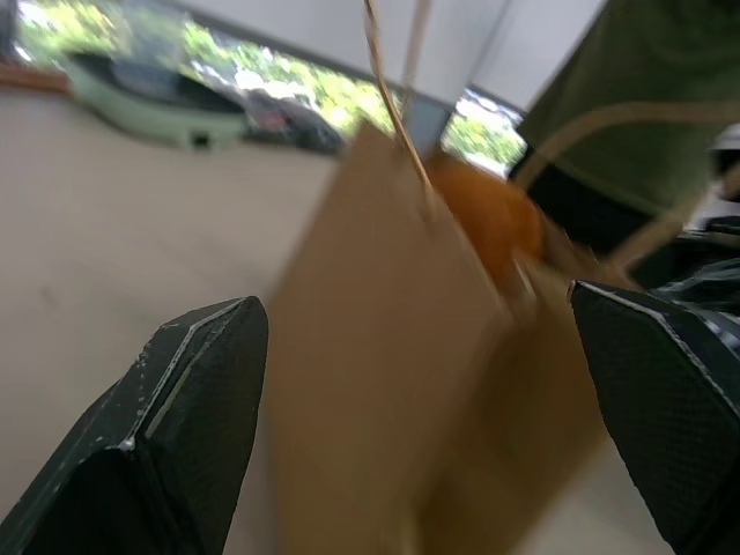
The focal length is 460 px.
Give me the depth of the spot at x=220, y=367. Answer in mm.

approximately 72 mm

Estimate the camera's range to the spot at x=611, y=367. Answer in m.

approximately 0.086 m

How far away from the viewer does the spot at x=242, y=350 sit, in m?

approximately 0.083 m

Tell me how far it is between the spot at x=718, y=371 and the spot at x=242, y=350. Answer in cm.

approximately 7.3 cm

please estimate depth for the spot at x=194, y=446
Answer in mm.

approximately 63 mm

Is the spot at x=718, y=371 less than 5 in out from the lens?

yes

